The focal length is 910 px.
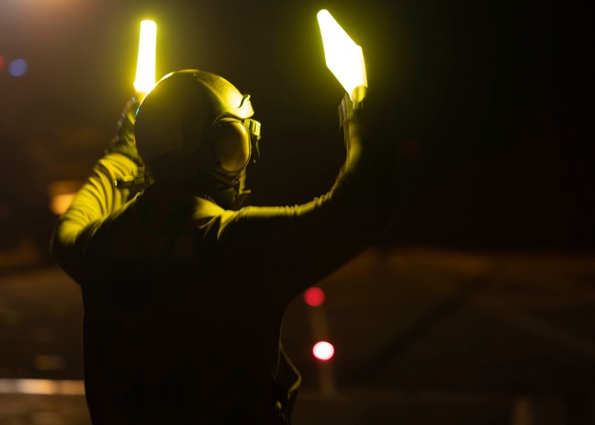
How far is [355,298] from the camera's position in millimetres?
13918

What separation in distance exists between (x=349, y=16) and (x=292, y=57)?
1723 centimetres

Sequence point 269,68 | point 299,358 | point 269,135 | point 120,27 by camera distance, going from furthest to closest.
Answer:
point 120,27 > point 299,358 > point 269,68 > point 269,135

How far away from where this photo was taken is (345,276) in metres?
17.0

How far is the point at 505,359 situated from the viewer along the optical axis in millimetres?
9206

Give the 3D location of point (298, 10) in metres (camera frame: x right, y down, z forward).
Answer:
(0.02, -3.66, 16.50)

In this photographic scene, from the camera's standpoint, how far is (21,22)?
1897cm

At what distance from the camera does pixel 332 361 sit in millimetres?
9140

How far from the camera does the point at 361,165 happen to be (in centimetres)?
182

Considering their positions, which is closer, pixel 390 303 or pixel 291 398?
pixel 291 398

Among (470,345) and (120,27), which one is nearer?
(470,345)

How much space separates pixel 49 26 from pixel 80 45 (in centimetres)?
129

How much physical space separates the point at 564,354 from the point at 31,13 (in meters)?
12.6

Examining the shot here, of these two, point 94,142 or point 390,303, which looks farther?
point 94,142

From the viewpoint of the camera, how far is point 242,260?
1859 millimetres

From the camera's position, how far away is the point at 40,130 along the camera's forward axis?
953 inches

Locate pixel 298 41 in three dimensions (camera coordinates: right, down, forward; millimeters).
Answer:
(12, -1598, 8490)

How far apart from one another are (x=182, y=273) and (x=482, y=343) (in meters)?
8.58

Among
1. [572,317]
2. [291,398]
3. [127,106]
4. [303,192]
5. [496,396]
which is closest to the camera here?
[291,398]

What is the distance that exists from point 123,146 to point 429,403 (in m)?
5.38

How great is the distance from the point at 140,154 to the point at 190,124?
0.51 feet

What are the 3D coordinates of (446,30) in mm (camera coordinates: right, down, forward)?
(5063, -6182, 31098)

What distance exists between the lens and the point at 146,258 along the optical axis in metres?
1.94
